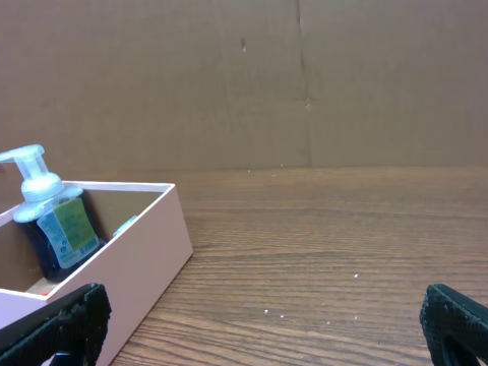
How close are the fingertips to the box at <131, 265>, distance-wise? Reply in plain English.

Roughly 26.7 cm.

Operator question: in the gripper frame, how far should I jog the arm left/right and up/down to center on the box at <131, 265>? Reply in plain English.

It's 12.8 cm left and 13.9 cm down.

